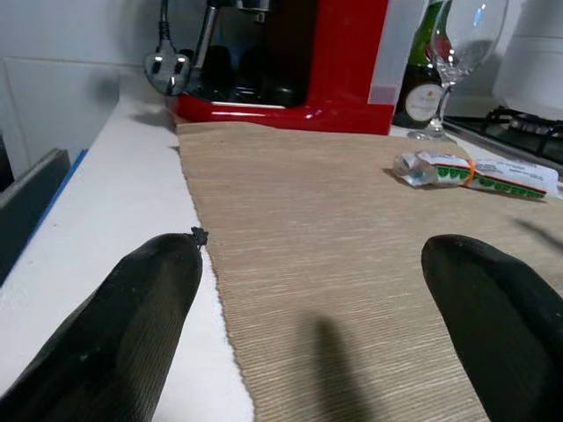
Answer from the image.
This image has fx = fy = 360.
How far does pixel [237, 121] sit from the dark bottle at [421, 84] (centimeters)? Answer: 30.7cm
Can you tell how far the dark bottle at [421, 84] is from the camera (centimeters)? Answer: 51.2cm
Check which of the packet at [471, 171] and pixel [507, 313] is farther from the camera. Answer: the packet at [471, 171]
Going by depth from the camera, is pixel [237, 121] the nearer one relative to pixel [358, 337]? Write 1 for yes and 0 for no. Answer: 0
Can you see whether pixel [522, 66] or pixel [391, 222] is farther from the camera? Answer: pixel [522, 66]
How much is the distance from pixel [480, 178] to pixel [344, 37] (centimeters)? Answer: 18.7cm
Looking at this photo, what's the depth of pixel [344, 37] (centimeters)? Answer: 35.2cm
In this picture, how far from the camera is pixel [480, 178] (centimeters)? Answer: 32.5cm
